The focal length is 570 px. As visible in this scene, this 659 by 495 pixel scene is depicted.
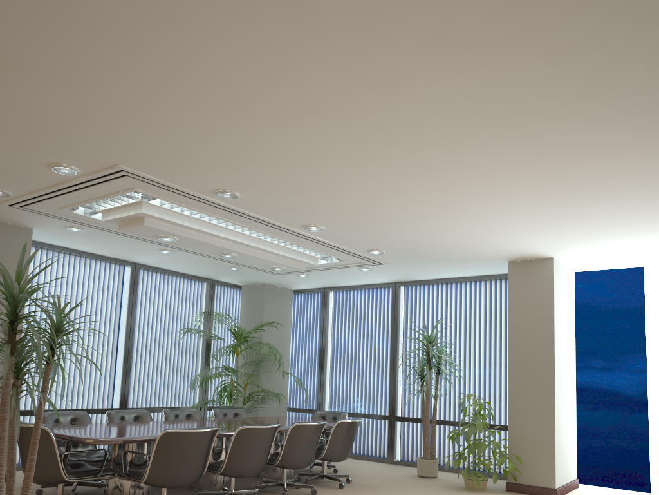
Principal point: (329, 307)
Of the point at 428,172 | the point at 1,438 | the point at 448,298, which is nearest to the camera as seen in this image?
the point at 1,438

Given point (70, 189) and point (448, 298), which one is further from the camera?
point (448, 298)

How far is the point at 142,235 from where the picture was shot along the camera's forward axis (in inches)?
250

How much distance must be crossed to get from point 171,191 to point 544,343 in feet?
16.3

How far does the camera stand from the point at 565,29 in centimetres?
269

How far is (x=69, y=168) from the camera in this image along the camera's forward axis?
4.78 meters

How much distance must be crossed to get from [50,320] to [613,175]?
13.8ft

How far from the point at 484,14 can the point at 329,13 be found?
71cm

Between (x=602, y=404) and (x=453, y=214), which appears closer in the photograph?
(x=453, y=214)

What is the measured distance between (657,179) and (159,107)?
3834 millimetres

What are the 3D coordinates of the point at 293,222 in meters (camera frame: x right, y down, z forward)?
(-0.40, -0.94, 6.23)

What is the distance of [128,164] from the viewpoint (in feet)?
15.4

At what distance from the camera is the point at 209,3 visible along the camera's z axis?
2.61 metres

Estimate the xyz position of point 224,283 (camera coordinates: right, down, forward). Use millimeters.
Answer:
(-1941, -455, 10468)

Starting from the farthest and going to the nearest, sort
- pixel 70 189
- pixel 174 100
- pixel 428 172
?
pixel 70 189 → pixel 428 172 → pixel 174 100

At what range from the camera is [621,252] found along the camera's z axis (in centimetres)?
698

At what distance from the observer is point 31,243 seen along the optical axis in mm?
7661

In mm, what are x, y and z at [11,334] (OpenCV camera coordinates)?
(-1773, 150, 3163)

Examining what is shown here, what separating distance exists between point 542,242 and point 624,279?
92.7 feet

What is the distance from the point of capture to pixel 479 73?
10.2 ft

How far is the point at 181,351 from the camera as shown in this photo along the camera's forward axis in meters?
9.81

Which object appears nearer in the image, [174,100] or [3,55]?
[3,55]

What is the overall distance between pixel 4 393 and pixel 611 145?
13.6 feet
